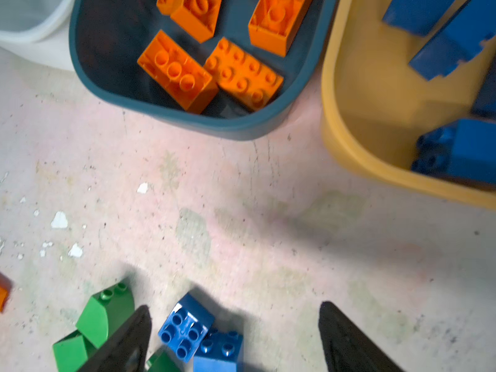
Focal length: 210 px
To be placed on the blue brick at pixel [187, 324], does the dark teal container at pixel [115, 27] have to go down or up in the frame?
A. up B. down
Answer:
B
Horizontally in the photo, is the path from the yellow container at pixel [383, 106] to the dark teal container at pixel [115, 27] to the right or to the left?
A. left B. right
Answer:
A
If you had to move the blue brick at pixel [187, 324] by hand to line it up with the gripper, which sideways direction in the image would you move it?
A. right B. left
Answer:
A
